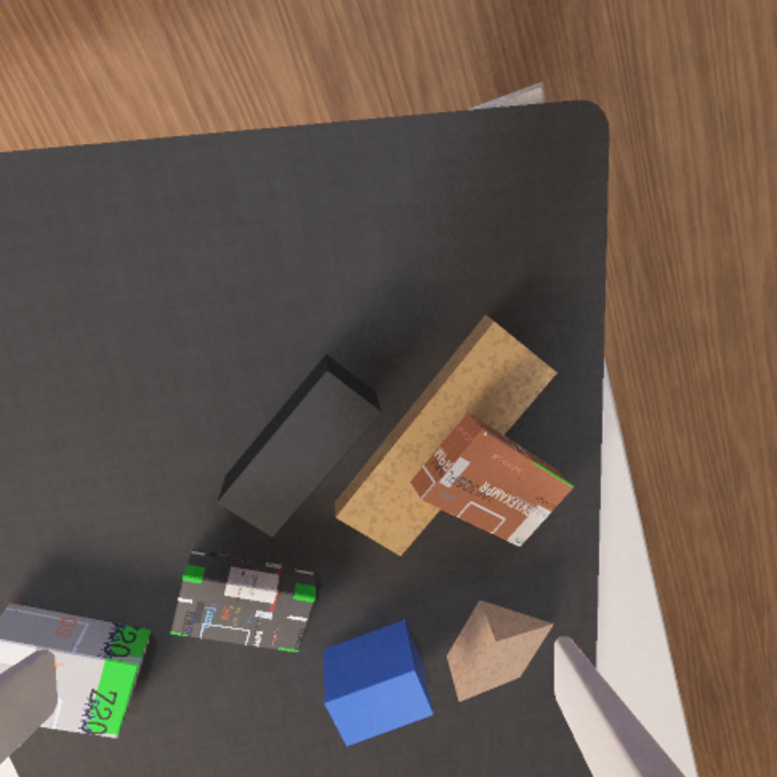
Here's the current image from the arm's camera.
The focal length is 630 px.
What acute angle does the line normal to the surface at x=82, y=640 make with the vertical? 90 degrees.
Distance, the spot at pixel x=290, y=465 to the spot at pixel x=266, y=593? 76 millimeters.
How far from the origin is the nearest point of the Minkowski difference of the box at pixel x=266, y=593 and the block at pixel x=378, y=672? 24 millimeters.
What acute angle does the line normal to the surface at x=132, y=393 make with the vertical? 0 degrees.
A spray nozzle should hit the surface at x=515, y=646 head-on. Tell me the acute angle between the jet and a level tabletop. 56 degrees.
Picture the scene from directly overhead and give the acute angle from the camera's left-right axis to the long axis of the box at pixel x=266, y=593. 17 degrees.
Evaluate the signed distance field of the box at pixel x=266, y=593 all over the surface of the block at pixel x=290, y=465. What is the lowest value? 34 millimeters.
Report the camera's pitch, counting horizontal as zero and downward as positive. 71 degrees.
